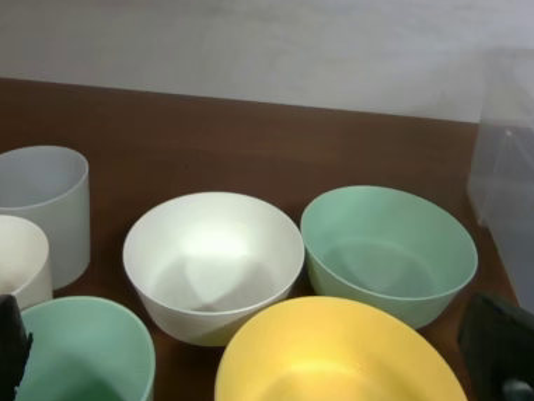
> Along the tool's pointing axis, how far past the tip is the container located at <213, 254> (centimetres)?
Roughly 21.3 centimetres.
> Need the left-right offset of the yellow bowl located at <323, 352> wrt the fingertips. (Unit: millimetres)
From here, 44 millimetres to the right.
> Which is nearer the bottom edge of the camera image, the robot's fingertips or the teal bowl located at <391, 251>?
The robot's fingertips are nearer the bottom of the camera image than the teal bowl located at <391, 251>.
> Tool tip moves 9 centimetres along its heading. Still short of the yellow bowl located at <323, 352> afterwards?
Yes.
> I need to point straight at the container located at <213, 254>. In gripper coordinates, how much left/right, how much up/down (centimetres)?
Shift 2.7 centimetres to the left and 15.1 centimetres down.
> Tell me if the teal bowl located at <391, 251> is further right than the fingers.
Yes.
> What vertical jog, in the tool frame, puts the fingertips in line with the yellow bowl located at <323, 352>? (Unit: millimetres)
Shift 148 millimetres down.
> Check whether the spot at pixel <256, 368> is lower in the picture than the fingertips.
Yes.
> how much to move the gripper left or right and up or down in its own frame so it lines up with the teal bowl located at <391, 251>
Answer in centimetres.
To center the teal bowl located at <391, 251> on the tool axis, the gripper moves 11.5 centimetres to the right and 15.8 centimetres down.
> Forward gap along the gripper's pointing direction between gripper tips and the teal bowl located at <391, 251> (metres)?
Roughly 0.225 metres.
